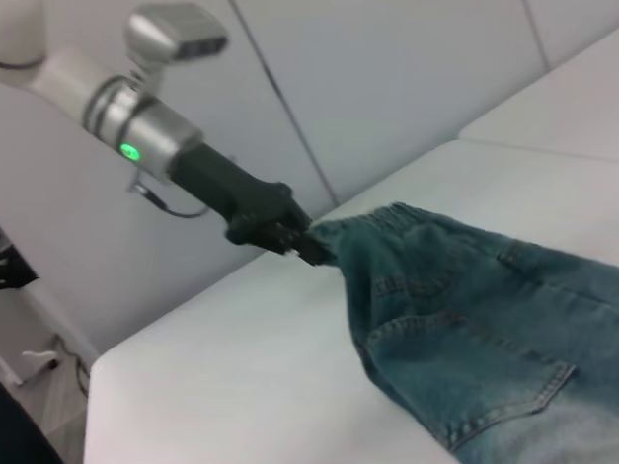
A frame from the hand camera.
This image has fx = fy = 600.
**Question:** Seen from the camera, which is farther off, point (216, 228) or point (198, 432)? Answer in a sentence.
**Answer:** Of point (216, 228) and point (198, 432), the camera is farther from point (216, 228).

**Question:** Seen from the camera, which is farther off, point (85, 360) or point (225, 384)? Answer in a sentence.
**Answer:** Of point (85, 360) and point (225, 384), the camera is farther from point (85, 360).

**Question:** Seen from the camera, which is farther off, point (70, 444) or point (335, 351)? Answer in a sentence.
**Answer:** Of point (70, 444) and point (335, 351), the camera is farther from point (70, 444).

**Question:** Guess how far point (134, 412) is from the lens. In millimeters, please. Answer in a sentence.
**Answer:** The distance from the camera to point (134, 412) comes out to 643 mm.

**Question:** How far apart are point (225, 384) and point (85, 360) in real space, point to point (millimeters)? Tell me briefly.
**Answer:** From point (225, 384) to point (85, 360) it is 1194 mm.

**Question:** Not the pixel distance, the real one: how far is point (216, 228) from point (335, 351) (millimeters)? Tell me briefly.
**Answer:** From point (216, 228) to point (335, 351) it is 352 mm.

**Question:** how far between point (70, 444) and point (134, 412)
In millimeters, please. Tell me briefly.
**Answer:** Going straight from point (70, 444) to point (134, 412) covers 1784 mm.

